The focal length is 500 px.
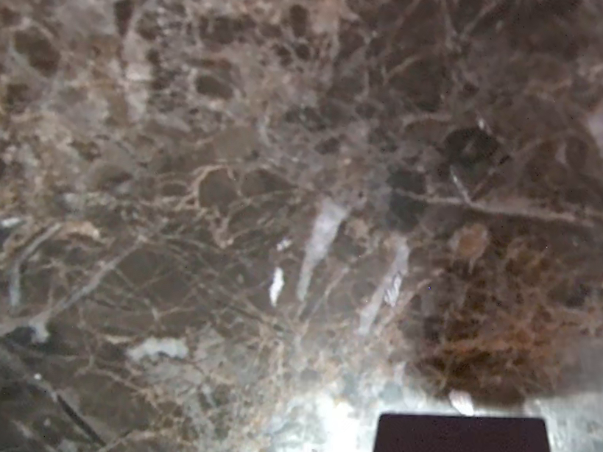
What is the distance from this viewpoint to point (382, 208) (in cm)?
10.7

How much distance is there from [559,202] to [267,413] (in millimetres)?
85

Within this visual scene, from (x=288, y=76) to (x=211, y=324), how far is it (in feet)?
0.19

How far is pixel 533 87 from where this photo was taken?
8.9cm

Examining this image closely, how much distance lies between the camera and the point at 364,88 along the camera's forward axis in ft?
0.34

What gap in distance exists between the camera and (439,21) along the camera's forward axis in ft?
0.31

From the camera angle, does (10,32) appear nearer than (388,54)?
No

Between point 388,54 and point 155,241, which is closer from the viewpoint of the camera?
point 388,54

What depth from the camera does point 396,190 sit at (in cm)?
10.5

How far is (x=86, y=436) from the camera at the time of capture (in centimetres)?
15.3

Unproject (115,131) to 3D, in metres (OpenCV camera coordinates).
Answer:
(-0.038, -0.020, 0.127)

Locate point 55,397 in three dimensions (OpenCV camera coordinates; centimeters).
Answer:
(-5.9, 4.1, 15.3)

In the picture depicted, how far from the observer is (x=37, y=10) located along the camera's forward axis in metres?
0.13

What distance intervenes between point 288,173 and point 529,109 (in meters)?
0.05

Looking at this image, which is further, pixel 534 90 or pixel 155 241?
pixel 155 241

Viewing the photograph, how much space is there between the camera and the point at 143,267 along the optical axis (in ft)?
0.44

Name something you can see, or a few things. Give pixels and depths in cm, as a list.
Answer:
- marble table [444, 66]: 9.5 cm

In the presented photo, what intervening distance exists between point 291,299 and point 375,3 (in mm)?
63
